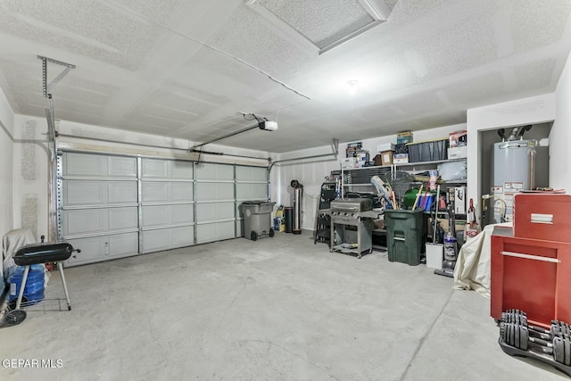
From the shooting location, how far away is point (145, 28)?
6.03ft

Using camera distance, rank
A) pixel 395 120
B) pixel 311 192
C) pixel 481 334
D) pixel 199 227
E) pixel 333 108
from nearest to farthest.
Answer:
pixel 481 334 < pixel 333 108 < pixel 395 120 < pixel 199 227 < pixel 311 192

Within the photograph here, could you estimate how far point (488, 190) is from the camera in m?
4.39

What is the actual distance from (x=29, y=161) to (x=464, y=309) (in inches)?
256

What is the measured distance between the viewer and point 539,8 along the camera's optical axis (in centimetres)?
164

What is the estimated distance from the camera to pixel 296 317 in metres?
2.47

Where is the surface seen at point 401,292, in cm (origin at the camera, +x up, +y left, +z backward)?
(-130, -148, -305)

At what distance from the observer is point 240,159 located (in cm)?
688

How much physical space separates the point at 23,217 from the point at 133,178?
5.53 ft

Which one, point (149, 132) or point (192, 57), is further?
point (149, 132)

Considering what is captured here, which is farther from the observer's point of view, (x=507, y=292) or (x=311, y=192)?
(x=311, y=192)

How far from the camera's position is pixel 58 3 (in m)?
1.57

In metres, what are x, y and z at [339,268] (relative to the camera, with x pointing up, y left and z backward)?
(-1.30, -0.90, -4.01)

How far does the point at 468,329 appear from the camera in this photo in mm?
2201

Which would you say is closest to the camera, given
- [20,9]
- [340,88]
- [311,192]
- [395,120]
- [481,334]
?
[20,9]

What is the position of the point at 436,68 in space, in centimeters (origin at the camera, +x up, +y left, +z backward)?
(126, -156, -247)

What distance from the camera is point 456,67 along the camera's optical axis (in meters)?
2.45

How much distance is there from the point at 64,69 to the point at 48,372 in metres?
2.71

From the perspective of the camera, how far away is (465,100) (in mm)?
3375

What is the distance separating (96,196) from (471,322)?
597 centimetres

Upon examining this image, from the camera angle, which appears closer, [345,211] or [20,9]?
[20,9]

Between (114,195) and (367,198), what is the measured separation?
5.22 metres

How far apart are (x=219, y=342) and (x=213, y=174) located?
4.76m
